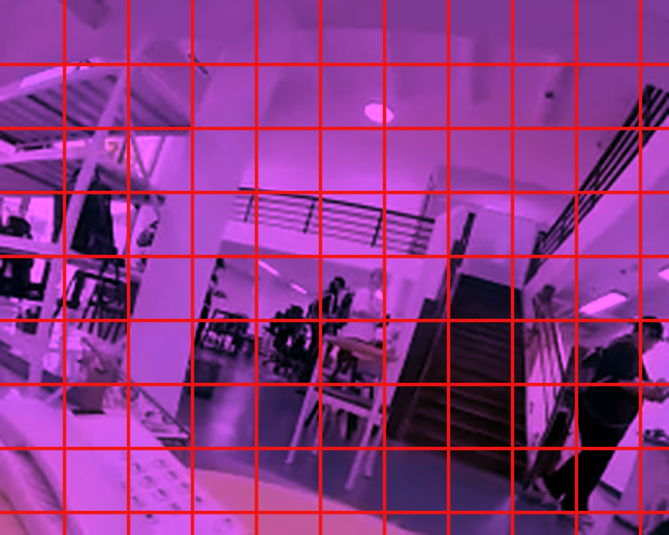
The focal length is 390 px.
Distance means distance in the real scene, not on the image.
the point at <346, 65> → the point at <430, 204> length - 2.49 meters
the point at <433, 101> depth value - 6.35 meters
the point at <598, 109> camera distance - 5.00 meters
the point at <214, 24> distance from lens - 2.18 meters
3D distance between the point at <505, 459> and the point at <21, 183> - 4.30 meters
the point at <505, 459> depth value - 3.10 meters
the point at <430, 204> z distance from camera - 6.21 meters
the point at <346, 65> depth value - 5.99 meters
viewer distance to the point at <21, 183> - 2.04 meters
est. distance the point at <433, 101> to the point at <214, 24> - 4.91 meters
